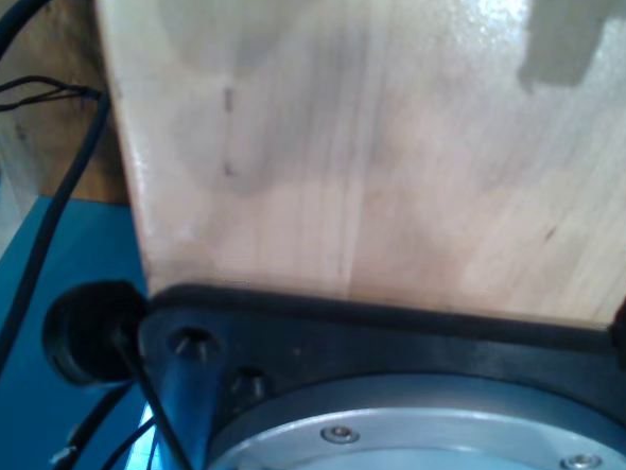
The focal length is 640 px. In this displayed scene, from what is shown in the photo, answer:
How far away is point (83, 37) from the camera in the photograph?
1056mm

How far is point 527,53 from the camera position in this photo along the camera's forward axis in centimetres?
9.5

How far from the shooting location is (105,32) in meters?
0.10

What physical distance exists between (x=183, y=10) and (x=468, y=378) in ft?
0.30

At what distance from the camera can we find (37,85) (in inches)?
44.98

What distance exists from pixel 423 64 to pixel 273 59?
0.075ft

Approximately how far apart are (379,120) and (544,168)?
0.03 m

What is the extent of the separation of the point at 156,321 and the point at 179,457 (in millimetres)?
33

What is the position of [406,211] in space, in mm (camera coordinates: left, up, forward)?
(-17, 4, 117)

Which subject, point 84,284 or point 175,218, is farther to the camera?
point 84,284

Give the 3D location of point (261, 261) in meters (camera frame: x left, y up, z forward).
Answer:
(0.010, -0.005, 0.130)

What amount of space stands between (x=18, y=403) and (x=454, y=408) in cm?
100.4

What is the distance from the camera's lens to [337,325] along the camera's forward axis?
13.3cm

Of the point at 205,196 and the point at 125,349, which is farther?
the point at 125,349

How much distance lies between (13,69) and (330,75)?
1169 millimetres

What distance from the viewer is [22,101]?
1.16 meters

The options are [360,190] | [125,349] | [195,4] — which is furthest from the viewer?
[125,349]

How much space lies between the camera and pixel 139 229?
0.13 metres

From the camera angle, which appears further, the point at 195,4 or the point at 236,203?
the point at 236,203

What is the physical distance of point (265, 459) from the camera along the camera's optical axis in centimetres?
15.3

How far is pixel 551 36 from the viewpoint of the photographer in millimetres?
93

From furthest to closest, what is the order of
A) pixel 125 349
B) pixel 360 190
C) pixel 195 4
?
1. pixel 125 349
2. pixel 360 190
3. pixel 195 4

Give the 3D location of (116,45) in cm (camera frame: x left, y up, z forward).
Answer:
(3.0, 2.9, 10.0)
